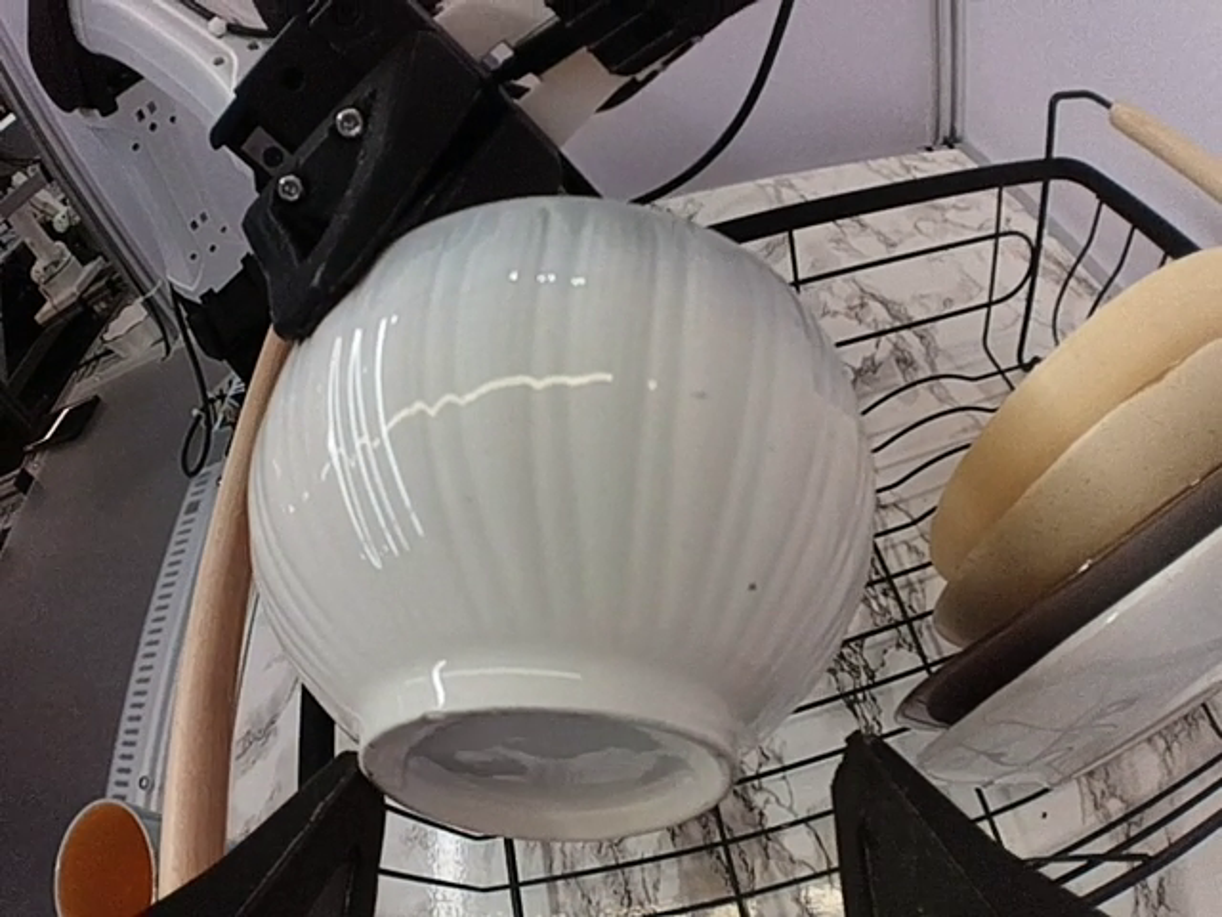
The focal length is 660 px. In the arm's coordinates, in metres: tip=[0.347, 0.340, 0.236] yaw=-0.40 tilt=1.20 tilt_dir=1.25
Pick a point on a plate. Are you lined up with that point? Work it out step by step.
Plate: at (1127, 673)
Spot straight below the gripper: (611, 782)
Error right in the picture ≈ 0.122 m
Error up in the picture ≈ 0.015 m
Picture right, in the arm's axes = (cos(yaw), sin(yaw)) = (cos(-0.40), sin(-0.40)) = (0.921, -0.389)
Picture up, in the arm's axes = (-sin(yaw), cos(yaw)) = (0.389, 0.921)
Move = error right * picture right + error up * picture up = 0.122 * (0.921, -0.389) + 0.015 * (0.389, 0.921) = (0.118, -0.034) m
Goal = tip + move = (0.347, 0.340) + (0.118, -0.034) = (0.465, 0.306) m
Distance to move = sqrt(0.118^2 + (-0.034)^2) = 0.123 m
Lined up (within 0.02 m)? 0.123 >= 0.02, so no
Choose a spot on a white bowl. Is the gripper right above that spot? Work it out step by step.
White bowl: at (562, 482)
Spot straight below the gripper: (611, 782)
Error right in the picture ≈ 0.004 m
Error up in the picture ≈ 0.021 m
Picture right, in the arm's axes = (cos(yaw), sin(yaw)) = (cos(-0.40), sin(-0.40)) = (0.921, -0.389)
Picture up, in the arm's axes = (-sin(yaw), cos(yaw)) = (0.389, 0.921)
Move = error right * picture right + error up * picture up = 0.004 * (0.921, -0.389) + 0.021 * (0.389, 0.921) = (0.012, 0.018) m
Goal = tip + move = (0.347, 0.340) + (0.012, 0.018) = (0.359, 0.358) m
Distance to move = sqrt(0.012^2 + 0.018^2) = 0.022 m
Lined up (within 0.02 m)? 0.022 >= 0.02, so no
